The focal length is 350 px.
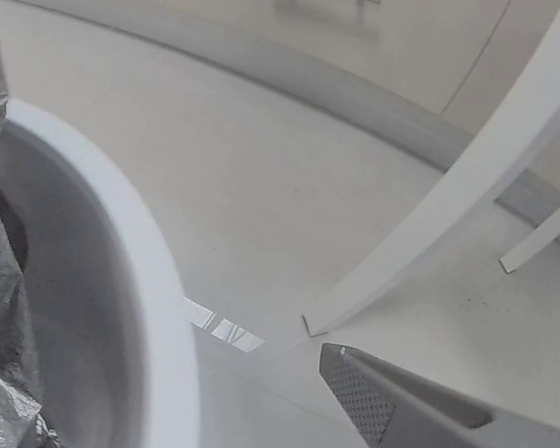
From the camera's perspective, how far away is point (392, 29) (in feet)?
1.42

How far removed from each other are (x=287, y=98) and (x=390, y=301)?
0.37 metres

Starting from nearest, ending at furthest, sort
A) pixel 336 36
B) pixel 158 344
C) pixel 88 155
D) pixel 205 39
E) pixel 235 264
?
1. pixel 158 344
2. pixel 88 155
3. pixel 235 264
4. pixel 336 36
5. pixel 205 39

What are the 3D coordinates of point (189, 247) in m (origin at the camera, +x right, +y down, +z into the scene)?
(-0.096, 0.026, 0.374)

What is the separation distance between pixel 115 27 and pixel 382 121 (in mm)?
541

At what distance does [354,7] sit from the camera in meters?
0.42

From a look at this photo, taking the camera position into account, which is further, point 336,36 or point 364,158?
point 364,158

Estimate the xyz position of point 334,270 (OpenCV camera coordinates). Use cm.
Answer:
(6.4, 5.4, 42.8)

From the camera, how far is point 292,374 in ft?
1.12

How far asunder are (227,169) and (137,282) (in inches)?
15.11

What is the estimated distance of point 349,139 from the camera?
0.59 m

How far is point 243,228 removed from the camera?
415 mm

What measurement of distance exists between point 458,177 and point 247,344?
0.24m

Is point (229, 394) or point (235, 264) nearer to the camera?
point (229, 394)

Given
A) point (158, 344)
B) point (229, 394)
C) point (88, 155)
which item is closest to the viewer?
point (158, 344)

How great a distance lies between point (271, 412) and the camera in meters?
0.32

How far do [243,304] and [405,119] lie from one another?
41.2 centimetres

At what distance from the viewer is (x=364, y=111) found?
1.941 ft

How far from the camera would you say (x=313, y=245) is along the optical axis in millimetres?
438

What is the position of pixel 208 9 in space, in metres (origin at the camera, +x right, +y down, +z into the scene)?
(-0.088, -0.323, 0.460)

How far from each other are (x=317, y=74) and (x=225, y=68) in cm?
16.9

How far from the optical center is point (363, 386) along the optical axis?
8.6cm

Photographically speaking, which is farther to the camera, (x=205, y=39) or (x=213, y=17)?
(x=205, y=39)
